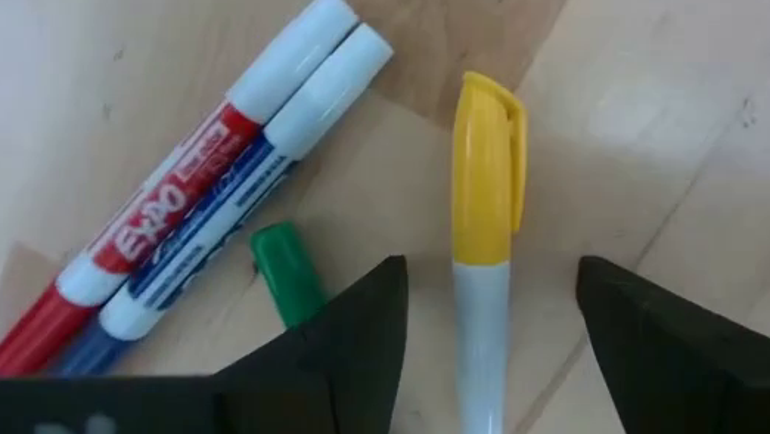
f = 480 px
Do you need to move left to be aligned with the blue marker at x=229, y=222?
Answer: Yep.
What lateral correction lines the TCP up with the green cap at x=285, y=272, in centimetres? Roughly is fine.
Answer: left by 4
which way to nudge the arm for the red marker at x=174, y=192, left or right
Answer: left
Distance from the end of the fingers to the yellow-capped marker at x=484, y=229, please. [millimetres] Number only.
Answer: 21
